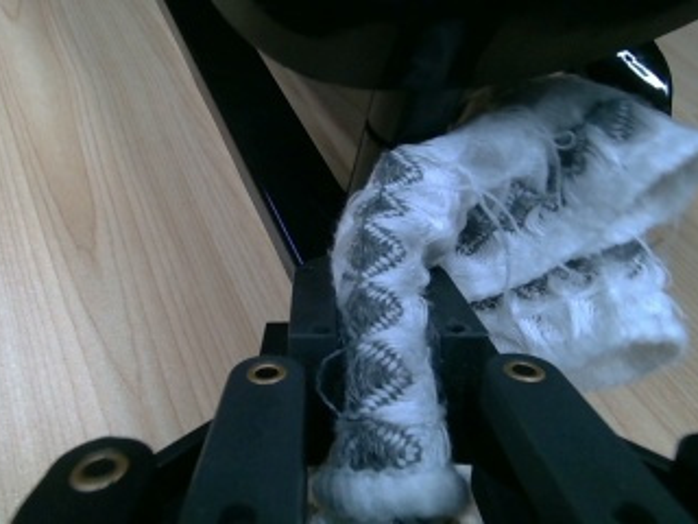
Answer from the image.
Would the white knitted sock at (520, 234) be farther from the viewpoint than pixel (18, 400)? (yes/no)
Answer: no
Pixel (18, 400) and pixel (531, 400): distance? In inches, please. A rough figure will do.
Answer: roughly 5in
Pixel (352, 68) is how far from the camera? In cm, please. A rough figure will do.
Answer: roughly 8cm
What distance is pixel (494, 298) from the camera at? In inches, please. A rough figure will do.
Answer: roughly 4in
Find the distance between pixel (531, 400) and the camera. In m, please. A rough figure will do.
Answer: roughly 0.06m
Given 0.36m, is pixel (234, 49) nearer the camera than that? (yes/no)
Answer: yes
